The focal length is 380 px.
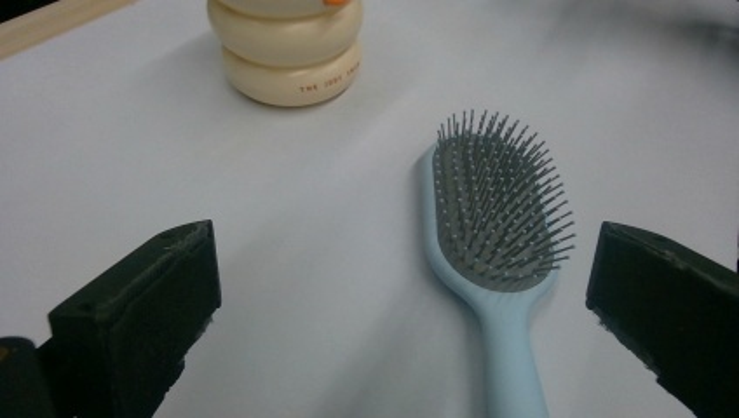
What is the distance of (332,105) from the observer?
0.922 feet

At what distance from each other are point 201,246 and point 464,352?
0.147 m

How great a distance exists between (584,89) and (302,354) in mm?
301

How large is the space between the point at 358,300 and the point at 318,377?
0.135ft

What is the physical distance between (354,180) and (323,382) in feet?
0.393

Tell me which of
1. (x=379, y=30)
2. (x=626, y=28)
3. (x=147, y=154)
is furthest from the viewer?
(x=626, y=28)

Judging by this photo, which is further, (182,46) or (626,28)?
(626,28)

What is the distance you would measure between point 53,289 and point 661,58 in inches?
19.26

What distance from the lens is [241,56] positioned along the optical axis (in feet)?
0.803

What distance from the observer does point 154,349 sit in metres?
0.063

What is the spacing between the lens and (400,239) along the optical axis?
0.714 feet

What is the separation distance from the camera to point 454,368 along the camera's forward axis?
0.585 feet

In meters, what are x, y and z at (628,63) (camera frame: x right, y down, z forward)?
(0.233, -0.131, 0.338)

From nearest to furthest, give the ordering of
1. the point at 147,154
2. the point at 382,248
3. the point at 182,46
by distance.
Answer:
the point at 382,248, the point at 147,154, the point at 182,46

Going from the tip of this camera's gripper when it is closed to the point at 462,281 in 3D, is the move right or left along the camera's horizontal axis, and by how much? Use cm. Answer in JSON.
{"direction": "right", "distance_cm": 3.6}

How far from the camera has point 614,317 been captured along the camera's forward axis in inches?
3.25

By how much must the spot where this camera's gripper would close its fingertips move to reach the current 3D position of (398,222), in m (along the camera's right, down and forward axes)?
(0.007, 0.000, 0.111)

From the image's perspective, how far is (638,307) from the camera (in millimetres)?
77

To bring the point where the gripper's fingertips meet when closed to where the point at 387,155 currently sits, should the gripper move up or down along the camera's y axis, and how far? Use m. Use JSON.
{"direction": "up", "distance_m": 0.043}

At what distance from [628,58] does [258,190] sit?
0.347 meters

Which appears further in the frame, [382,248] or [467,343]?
[382,248]

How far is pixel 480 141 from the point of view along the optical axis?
23.2 cm

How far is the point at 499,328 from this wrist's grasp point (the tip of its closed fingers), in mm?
92

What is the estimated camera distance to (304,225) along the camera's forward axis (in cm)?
21.9

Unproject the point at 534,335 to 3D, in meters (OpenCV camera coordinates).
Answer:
(0.083, 0.064, 0.190)

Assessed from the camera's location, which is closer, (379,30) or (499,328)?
(499,328)

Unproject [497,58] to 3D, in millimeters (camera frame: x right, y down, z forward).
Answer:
(113, -133, 332)
